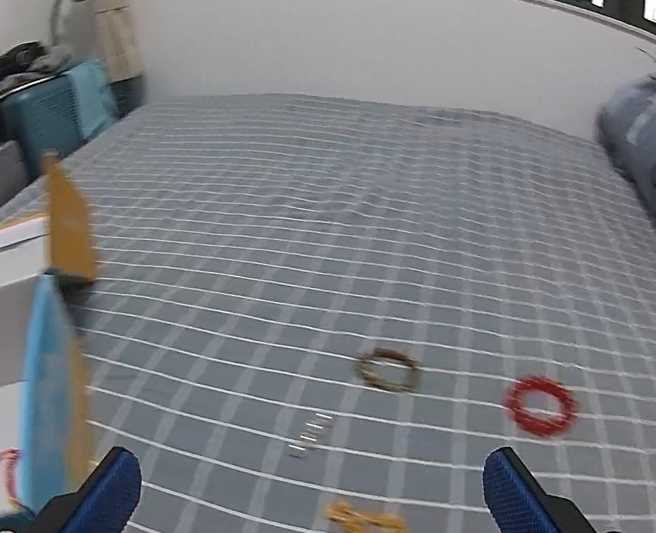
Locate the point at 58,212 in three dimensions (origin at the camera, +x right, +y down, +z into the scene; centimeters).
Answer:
(-27.3, -6.6, 37.3)

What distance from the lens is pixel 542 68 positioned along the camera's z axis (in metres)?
0.988

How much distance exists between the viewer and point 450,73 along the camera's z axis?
1.072 m

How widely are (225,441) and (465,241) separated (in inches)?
18.68

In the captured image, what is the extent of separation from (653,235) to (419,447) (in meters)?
0.767

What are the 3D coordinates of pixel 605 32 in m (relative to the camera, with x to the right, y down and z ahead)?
(0.755, -0.686, 0.864)

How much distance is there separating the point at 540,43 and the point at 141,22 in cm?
119.8

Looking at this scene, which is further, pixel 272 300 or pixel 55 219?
pixel 272 300

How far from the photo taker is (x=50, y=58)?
0.951 m

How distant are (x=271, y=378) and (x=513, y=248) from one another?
1.483 ft

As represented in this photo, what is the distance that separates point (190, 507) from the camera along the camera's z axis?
27.5 centimetres

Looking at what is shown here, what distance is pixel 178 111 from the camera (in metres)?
1.172

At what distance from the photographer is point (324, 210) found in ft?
2.350

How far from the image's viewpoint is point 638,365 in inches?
15.90

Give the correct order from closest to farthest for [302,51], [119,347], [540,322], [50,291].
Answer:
1. [50,291]
2. [119,347]
3. [540,322]
4. [302,51]

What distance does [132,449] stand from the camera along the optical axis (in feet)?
1.029

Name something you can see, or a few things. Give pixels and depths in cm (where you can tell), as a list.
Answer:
- red ring-shaped bracelet (542, 405)
- small silvery chain (311, 435)
- bed (306, 217): 69.0 cm

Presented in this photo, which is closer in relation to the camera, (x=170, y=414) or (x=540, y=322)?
(x=170, y=414)
